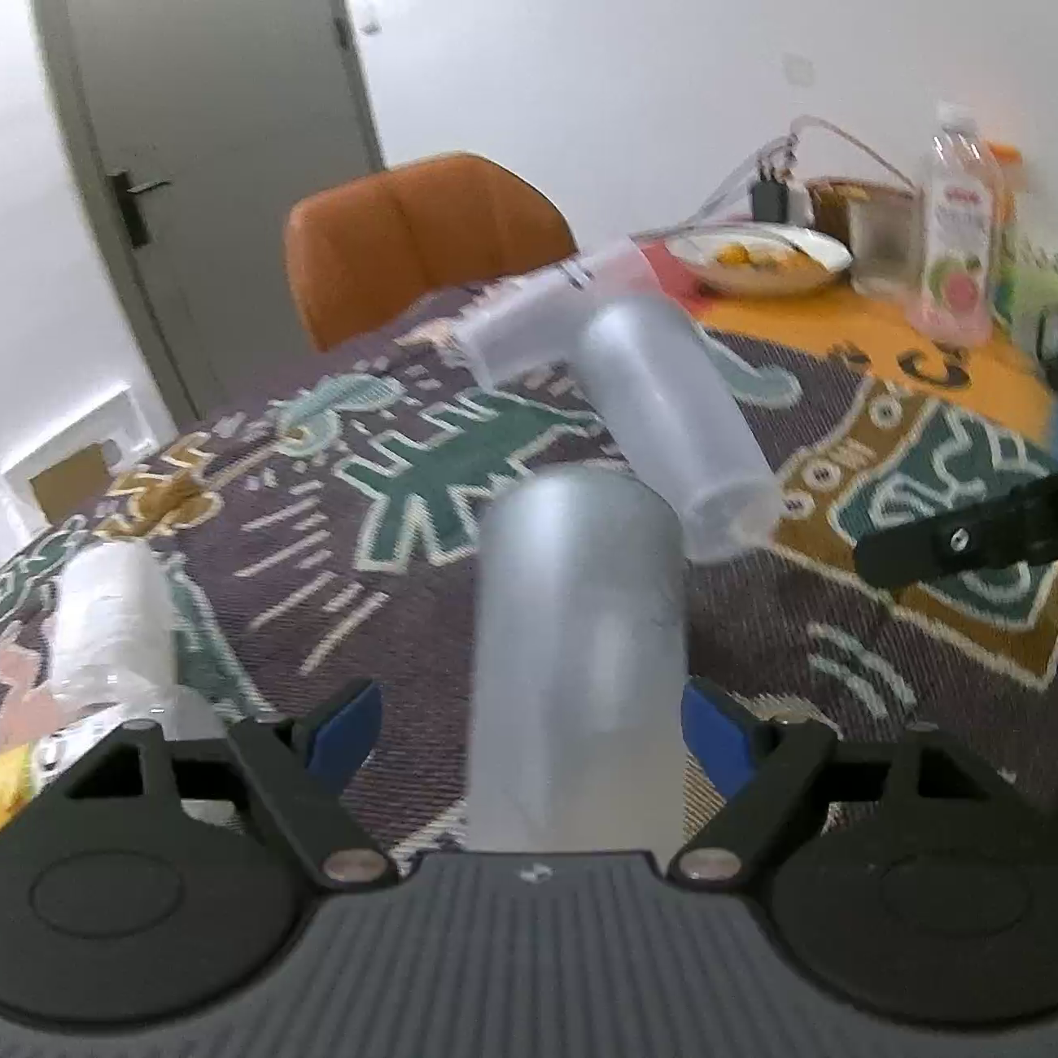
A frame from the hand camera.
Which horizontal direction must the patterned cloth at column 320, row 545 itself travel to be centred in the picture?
right

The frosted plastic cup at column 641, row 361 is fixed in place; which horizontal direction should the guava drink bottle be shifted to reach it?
left

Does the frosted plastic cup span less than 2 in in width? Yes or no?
no

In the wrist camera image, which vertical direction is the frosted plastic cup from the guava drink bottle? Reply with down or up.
down

